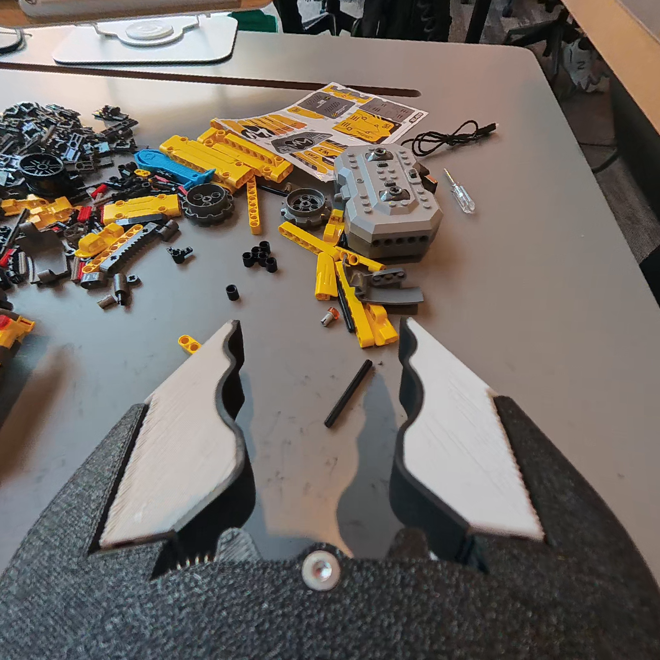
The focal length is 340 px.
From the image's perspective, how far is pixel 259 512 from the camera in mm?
152

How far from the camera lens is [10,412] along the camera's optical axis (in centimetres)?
17.8

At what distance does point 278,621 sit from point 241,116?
0.436m

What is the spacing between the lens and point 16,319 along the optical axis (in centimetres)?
18.6

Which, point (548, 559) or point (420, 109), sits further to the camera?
point (420, 109)

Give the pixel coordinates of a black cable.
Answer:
(450,138)

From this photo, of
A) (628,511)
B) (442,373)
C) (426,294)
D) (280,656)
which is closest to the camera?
(280,656)

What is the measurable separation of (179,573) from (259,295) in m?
0.194

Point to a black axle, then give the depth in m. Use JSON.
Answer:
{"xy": [350, 393], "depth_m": 0.185}

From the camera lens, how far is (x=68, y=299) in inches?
8.87

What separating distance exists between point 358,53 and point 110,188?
38.2cm

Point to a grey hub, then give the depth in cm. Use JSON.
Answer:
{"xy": [388, 203], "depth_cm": 23.0}

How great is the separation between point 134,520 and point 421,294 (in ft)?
0.640

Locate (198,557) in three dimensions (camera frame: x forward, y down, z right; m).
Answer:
(0.062, 0.045, -0.026)

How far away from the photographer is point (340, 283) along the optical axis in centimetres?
23.3

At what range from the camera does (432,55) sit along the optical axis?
481 mm

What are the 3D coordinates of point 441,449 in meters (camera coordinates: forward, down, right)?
(0.076, 0.028, 0.026)

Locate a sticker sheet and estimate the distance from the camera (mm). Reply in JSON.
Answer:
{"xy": [338, 123], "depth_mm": 370}

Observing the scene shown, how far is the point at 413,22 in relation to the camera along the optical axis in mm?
1440

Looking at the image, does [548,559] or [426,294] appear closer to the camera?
[548,559]

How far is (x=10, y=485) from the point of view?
0.156 metres

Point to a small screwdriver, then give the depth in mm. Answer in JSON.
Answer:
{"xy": [459, 191], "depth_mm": 293}
